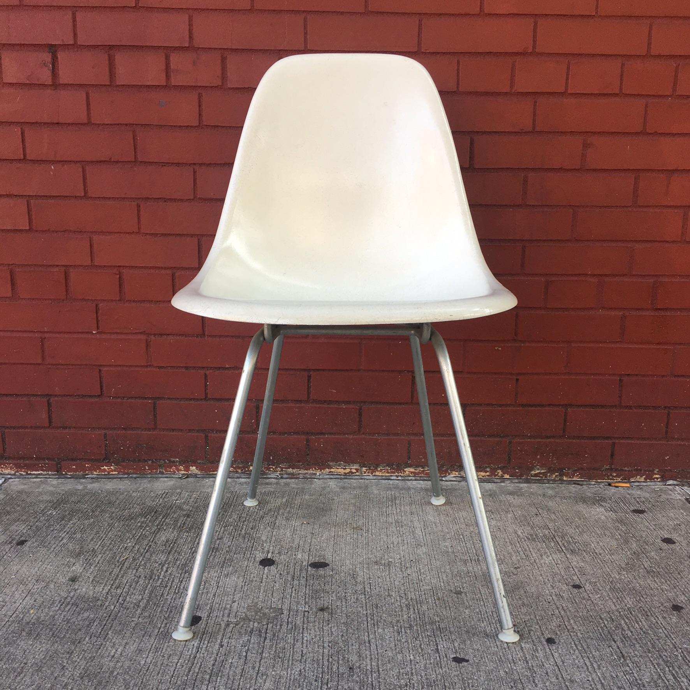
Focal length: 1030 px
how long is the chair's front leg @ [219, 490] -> Taking its longest dimension, the chair's front leg @ [219, 490] measures about 0.41 metres.
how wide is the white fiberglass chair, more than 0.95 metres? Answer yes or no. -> No.
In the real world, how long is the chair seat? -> Tip to tip, the chair seat measures about 0.42 metres.
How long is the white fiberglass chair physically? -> The estimated length of the white fiberglass chair is 0.91 metres.
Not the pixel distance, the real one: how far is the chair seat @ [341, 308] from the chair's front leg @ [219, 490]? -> Straight-line distance, the chair seat @ [341, 308] to the chair's front leg @ [219, 490]: 0.29 metres.
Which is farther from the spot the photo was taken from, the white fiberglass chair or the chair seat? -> Between the white fiberglass chair and the chair seat, the object deeper in the scene is the white fiberglass chair.
